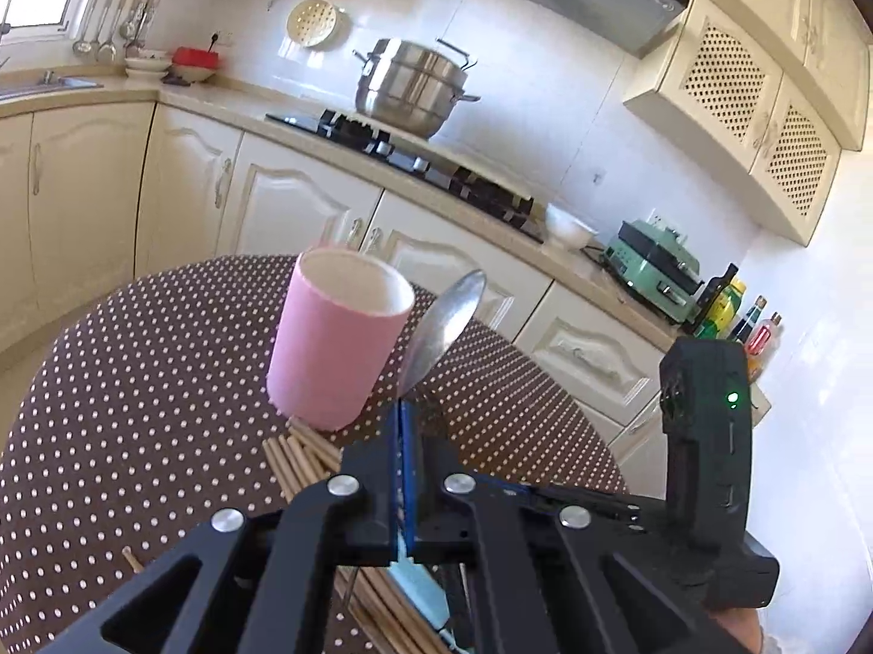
Is the width of the pink cup at [346, 310] above 37 mm?
[1] No [2] Yes
[2] Yes
What size is the pink cup at [346, 310] along its longest edge?
[1] 126 mm [2] 207 mm [3] 77 mm [4] 47 mm
[1] 126 mm
How far does the steel pot at [410, 88] lie from the point of view of this shot?
[1] 205 mm [2] 524 mm [3] 838 mm [4] 328 mm
[3] 838 mm
